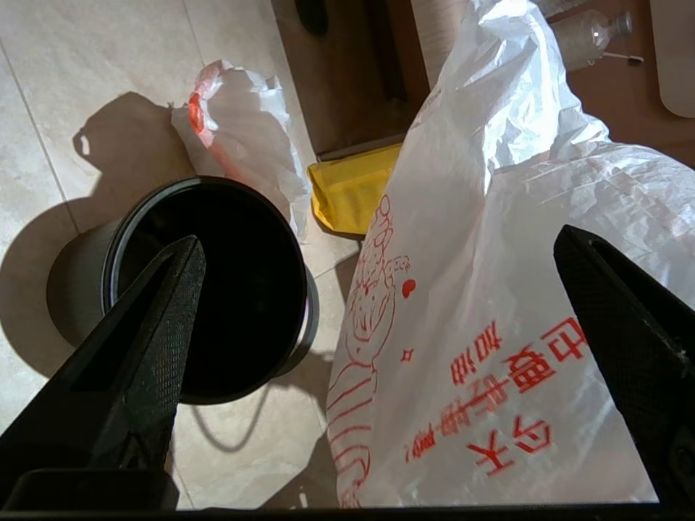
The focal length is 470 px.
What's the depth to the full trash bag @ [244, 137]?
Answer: 59.0 cm
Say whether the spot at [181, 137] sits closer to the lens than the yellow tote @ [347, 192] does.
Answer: yes
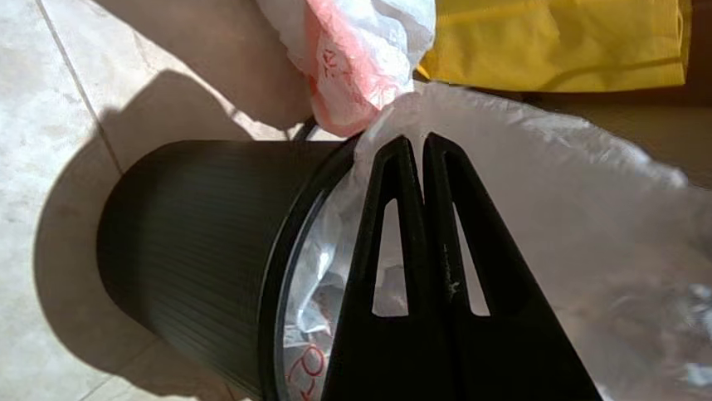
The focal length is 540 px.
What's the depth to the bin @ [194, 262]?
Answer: 38.2 cm
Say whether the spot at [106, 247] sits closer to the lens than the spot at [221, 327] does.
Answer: no
